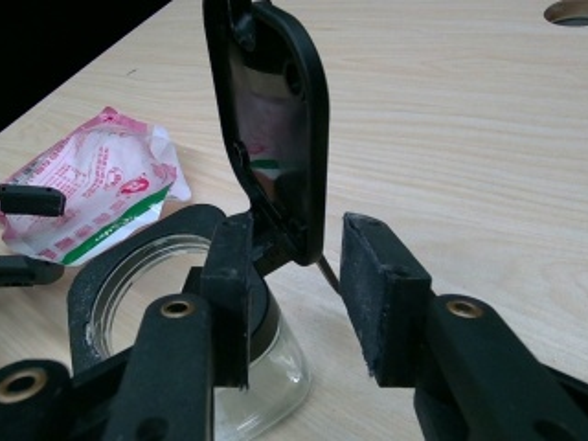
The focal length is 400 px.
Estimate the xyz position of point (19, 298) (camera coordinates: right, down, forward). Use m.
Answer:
(-0.200, 0.057, 0.275)

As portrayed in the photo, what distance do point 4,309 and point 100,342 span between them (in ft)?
0.618

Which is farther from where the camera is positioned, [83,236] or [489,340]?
[83,236]

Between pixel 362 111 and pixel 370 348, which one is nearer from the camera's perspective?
pixel 370 348

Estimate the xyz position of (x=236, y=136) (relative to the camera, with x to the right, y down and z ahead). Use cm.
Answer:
(-1.9, -2.7, 12.8)

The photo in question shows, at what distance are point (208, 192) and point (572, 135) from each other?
242 mm

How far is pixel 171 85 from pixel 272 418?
1.209 feet

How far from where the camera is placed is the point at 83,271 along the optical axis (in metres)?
0.160

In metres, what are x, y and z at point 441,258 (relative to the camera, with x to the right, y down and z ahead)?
(0.079, 0.020, 0.221)

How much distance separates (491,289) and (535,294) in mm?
19

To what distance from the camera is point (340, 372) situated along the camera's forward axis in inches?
7.62

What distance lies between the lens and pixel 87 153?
30.0 centimetres

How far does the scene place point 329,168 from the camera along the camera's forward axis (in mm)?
288

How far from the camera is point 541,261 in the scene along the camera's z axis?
8.19 inches

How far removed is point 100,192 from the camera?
0.283m

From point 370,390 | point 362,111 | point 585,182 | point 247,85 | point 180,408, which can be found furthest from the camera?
point 362,111

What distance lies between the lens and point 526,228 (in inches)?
8.73

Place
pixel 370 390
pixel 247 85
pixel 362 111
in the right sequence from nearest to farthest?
pixel 247 85 → pixel 370 390 → pixel 362 111

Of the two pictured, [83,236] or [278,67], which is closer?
[278,67]

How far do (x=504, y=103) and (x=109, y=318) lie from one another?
285 mm

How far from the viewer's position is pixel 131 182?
0.273 meters

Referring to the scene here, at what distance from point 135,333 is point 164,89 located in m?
0.295

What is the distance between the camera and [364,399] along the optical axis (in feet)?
0.602
